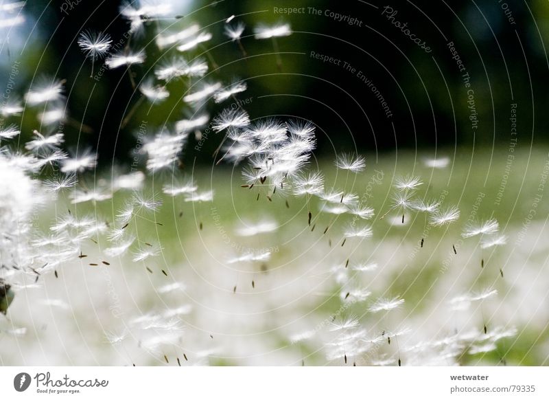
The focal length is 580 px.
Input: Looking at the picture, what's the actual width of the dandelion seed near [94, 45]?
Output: It's about 1.0 cm across.
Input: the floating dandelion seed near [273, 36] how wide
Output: Just about 1.2 cm.
